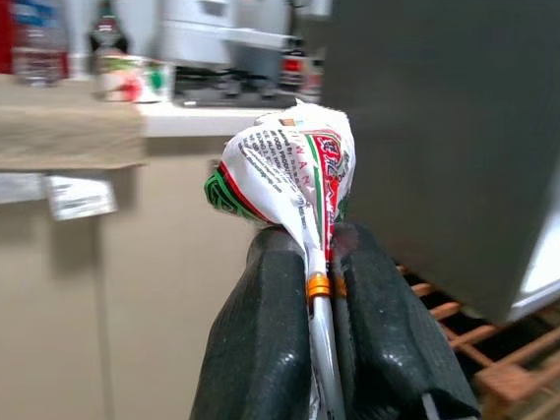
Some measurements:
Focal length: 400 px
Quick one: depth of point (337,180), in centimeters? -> It's 10.1 cm away.
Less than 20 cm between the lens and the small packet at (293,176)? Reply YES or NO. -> YES.
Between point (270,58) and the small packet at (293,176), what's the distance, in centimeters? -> About 91.3 cm apart.
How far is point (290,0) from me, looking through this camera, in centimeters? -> Somewhere near 101.2 cm.
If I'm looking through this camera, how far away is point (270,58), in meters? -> Depth: 0.940 m.
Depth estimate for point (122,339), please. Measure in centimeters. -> It's roughly 72.3 cm from the lens.
